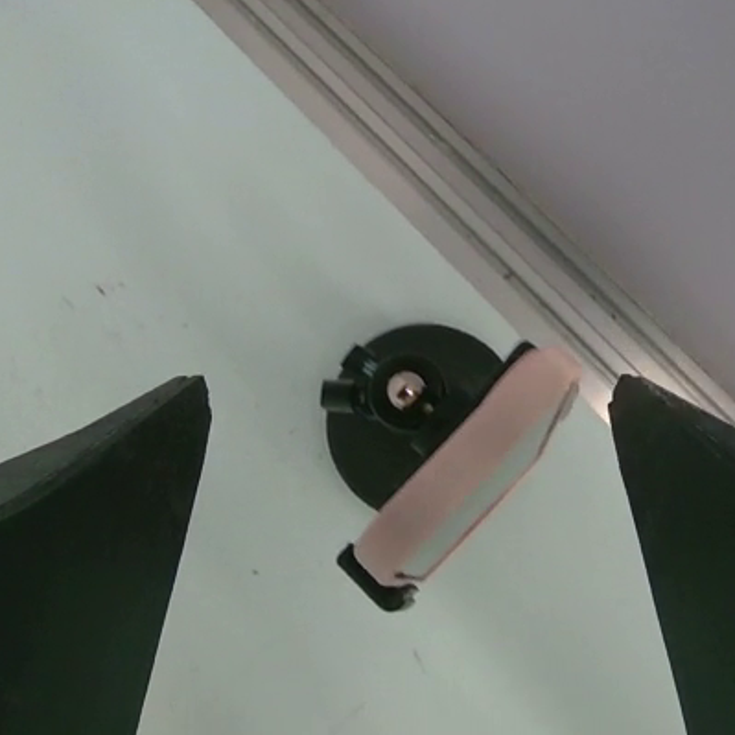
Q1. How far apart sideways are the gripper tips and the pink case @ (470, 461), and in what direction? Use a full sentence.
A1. Measured sideways from the fingers, the position of the pink case @ (470, 461) is 0.015 m to the right.

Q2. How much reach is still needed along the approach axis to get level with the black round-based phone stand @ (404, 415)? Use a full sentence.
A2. The forward offset of the black round-based phone stand @ (404, 415) from the gripper's fingertips along the gripper's axis is 0.123 m.

